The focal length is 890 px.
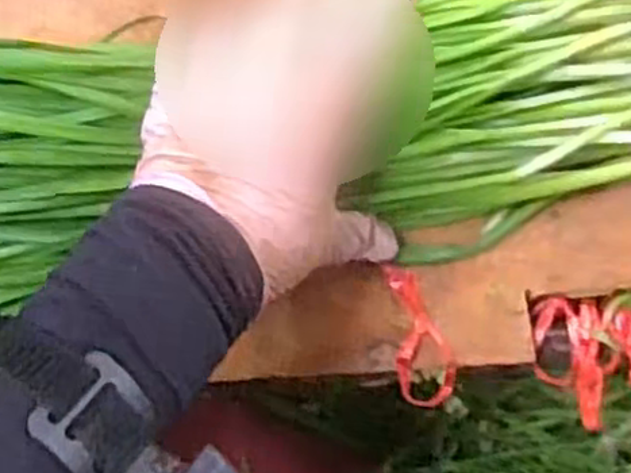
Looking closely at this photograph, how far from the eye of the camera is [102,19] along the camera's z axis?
1.374 ft

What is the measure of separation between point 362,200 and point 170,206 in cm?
9.6

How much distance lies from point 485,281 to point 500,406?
7.92 inches

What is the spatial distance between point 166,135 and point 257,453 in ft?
1.072

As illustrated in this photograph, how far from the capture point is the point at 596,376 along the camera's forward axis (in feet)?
1.427

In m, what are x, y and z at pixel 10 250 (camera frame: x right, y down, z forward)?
(-0.142, 0.007, 0.395)

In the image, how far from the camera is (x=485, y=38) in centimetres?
37.7

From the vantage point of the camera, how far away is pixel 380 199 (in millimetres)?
389

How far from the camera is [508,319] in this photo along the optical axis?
43.8cm

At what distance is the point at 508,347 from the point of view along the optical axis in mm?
442

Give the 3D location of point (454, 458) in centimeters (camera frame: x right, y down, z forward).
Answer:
(8.4, 14.1, 62.0)

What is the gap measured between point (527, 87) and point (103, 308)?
7.77 inches

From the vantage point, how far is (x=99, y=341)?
0.290 m

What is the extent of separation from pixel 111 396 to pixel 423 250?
0.614ft

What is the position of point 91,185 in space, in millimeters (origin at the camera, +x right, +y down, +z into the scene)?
(-103, -23, 390)

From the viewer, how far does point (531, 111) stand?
0.390 metres

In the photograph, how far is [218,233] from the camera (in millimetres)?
317
